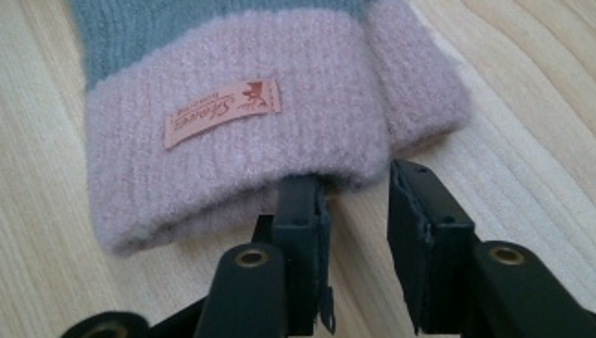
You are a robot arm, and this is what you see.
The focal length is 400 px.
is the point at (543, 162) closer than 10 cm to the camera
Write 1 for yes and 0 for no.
0
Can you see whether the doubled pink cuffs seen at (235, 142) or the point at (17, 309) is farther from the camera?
The point at (17, 309) is further.
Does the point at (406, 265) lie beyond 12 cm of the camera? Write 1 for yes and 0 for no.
0
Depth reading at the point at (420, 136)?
Depth: 12.2 cm.
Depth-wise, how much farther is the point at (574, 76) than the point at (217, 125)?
Roughly 3.1 cm farther from the camera.
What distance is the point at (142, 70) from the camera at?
It's roughly 12.2 cm from the lens.
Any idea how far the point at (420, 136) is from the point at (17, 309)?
Close to 13.6 cm.
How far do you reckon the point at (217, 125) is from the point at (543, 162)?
About 10.7 cm.
